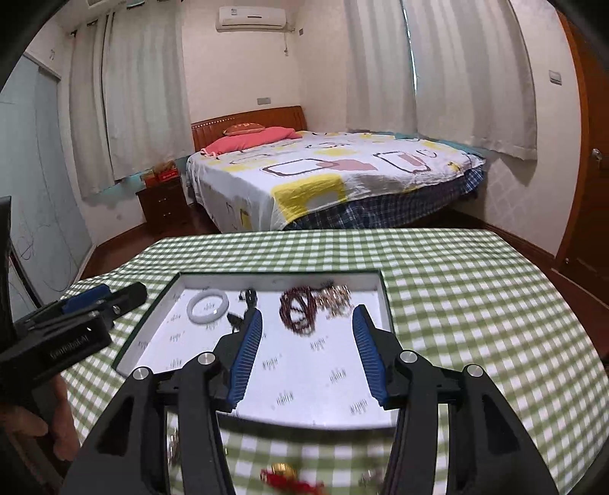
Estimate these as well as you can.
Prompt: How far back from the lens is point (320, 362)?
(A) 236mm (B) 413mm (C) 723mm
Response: A

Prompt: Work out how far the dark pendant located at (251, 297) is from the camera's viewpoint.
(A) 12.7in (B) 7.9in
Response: A

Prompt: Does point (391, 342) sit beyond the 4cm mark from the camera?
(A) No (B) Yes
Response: B

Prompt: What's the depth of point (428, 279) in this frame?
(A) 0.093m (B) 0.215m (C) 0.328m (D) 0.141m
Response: C

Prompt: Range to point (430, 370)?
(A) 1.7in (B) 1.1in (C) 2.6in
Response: C

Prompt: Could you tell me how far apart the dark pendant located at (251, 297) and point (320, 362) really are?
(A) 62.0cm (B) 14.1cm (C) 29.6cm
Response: B

